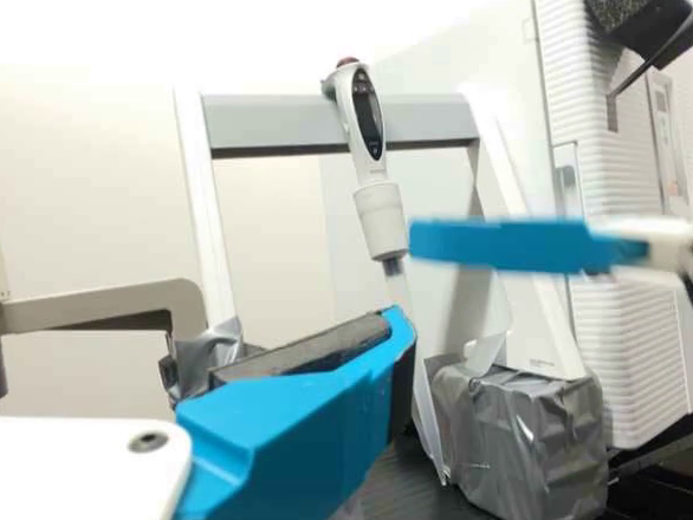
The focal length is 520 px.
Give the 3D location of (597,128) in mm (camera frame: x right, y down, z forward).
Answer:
(226, -119, 473)

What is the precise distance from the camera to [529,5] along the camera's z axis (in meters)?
0.491

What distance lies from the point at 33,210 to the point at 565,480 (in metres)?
0.756

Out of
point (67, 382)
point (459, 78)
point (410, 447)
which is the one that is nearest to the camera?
point (459, 78)

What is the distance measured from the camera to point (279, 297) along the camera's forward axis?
86.3cm

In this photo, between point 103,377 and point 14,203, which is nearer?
point 14,203

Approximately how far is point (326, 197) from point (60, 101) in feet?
1.399

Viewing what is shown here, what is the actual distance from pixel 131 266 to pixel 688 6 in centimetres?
74.6

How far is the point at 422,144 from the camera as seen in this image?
1.593 feet

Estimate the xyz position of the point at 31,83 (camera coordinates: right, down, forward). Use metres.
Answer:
(-0.461, -0.259, 0.752)

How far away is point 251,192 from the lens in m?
0.857

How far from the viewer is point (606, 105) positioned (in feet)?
1.586

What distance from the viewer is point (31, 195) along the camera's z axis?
0.754 metres

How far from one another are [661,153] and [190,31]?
66.5cm

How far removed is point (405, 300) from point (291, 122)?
0.176m

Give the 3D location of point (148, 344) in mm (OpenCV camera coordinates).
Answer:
(-345, 148, 901)

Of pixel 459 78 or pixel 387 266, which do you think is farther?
pixel 459 78

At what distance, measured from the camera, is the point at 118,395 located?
2.894 feet

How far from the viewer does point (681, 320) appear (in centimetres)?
53.4

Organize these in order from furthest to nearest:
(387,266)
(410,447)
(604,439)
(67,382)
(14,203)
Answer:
(67,382)
(14,203)
(410,447)
(604,439)
(387,266)

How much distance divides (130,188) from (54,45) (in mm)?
229

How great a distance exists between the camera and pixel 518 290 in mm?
466

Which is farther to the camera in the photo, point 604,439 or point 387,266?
point 604,439
